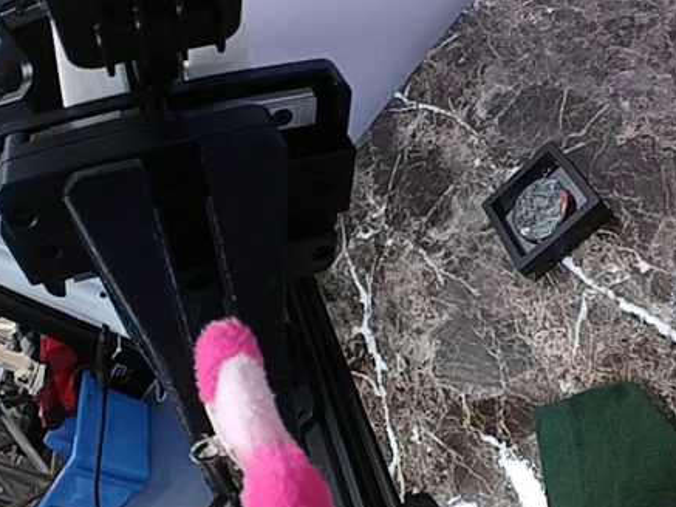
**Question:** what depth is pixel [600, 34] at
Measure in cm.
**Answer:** 35.7

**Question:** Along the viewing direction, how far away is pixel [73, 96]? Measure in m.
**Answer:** 0.122

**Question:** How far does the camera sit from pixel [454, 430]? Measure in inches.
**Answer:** 12.9

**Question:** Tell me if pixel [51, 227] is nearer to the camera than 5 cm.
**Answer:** Nope

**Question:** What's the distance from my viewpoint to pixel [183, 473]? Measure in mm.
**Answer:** 571

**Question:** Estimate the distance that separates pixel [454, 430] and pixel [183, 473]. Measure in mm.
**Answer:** 382

